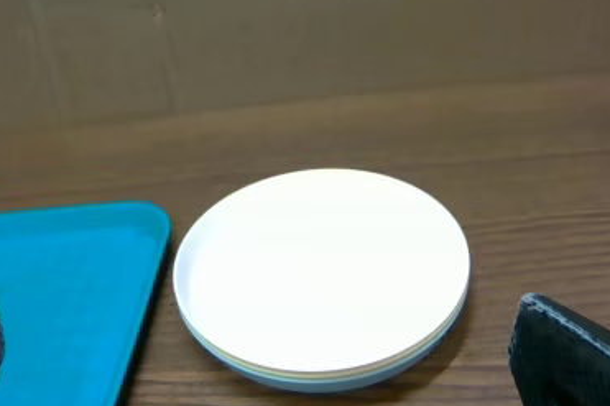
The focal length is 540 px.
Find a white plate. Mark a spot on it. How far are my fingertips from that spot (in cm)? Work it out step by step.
Where the fingertips would meet: at (252, 322), depth ≈ 9.5 cm
White plate: at (321, 262), depth ≈ 35.7 cm
Ahead = object depth - fingertip depth = 35.7 - 9.5 = 26.2 cm
Right of the fingertips ≈ 4.6 cm
Down from the fingertips ≈ 5.6 cm
Total distance = sqrt(ahead^2 + right^2 + down^2) = sqrt(26.2^2 + 4.6^2 + 5.6^2) = 27.2 cm
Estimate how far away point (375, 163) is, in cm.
47.6
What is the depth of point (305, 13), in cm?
58.6
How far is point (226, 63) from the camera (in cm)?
61.9
